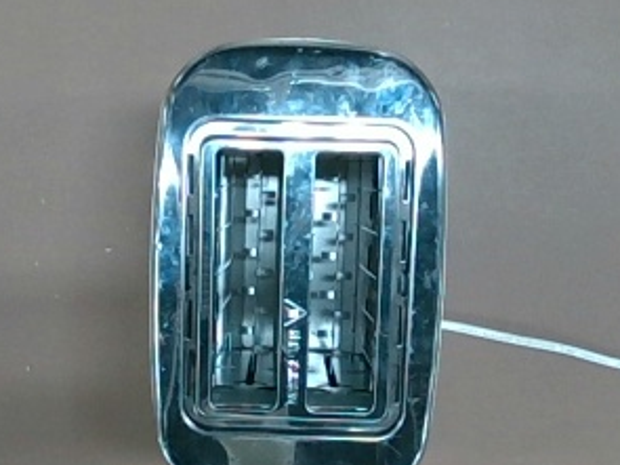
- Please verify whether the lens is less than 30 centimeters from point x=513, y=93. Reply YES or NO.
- NO
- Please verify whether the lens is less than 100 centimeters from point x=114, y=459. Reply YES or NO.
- YES
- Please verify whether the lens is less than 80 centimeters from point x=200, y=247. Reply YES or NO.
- YES
